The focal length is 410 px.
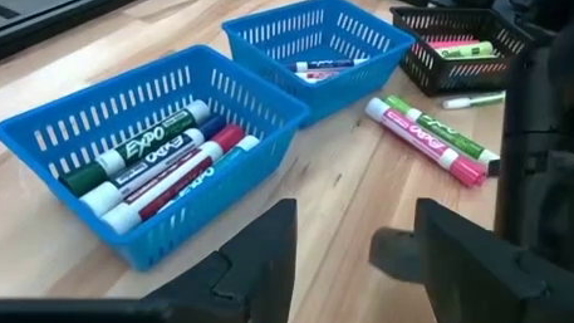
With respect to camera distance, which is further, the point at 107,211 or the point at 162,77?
the point at 162,77

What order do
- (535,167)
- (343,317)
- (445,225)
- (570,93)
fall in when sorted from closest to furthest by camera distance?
(445,225) → (570,93) → (535,167) → (343,317)

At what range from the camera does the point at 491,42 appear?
0.48 metres

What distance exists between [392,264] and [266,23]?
27.7 centimetres

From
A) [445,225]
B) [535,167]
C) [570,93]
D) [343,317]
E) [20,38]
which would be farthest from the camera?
[20,38]

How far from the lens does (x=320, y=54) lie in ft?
1.45

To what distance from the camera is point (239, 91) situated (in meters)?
0.31

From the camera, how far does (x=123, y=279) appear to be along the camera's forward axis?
242 millimetres

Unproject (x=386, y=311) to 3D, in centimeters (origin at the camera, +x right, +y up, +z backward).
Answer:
(6.1, -9.1, -24.5)

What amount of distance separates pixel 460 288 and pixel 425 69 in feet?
1.20

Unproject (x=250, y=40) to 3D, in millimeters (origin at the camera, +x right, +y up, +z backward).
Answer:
(-33, 113, -381)

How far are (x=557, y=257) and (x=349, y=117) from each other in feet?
0.76

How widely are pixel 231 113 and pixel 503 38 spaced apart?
1.163ft

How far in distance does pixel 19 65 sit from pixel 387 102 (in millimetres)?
327

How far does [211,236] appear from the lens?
0.882ft

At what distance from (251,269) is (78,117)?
24.0cm

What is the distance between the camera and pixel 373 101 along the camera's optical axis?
1.214 ft

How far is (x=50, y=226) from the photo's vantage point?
0.856ft

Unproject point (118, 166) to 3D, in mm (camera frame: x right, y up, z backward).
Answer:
(-111, -3, -281)

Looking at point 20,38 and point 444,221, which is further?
point 20,38

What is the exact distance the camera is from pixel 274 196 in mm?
299

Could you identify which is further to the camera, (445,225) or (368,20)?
(368,20)

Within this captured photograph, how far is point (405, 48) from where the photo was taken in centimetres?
37.5
